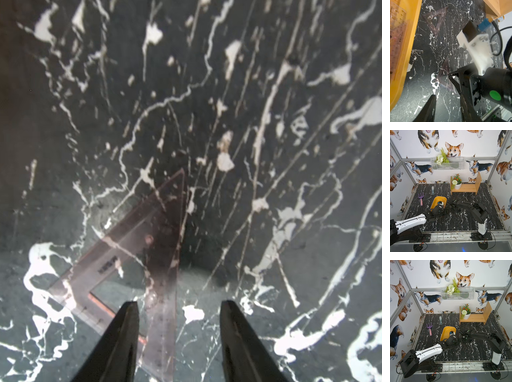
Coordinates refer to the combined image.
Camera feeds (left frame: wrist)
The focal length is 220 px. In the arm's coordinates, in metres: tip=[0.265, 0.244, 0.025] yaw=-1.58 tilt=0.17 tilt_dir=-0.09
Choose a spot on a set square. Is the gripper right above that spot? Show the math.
Set square: at (119, 255)
Where the gripper would land: (181, 286)
Gap right in the image ≈ -0.029 m
Gap up in the image ≈ 0.017 m
Image right, in the arm's axes = (cos(yaw), sin(yaw)) = (cos(-1.58), sin(-1.58)) = (-0.009, -1.000)
Image up, in the arm's axes = (-sin(yaw), cos(yaw)) = (1.000, -0.009)
Move = gap right × image right + gap up × image up = -0.029 × (-0.009, -1.000) + 0.017 × (1.000, -0.009) = (0.017, 0.029) m
Goal = tip + move = (0.265, 0.244) + (0.017, 0.029) = (0.282, 0.273) m
Distance to move = √(0.017² + 0.029²) = 0.034 m
Lined up (within 0.02 m)? 0.034 ≥ 0.02, so no
